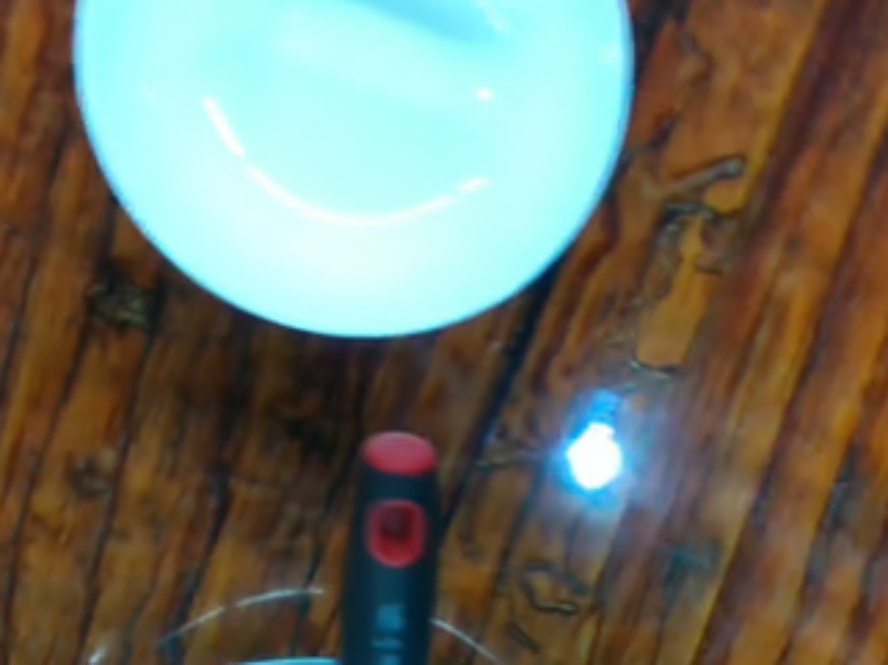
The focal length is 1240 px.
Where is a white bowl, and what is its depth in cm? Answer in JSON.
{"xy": [351, 42], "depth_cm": 41.2}
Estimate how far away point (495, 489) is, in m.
0.449
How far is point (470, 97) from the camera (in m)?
0.417
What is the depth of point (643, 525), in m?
0.456
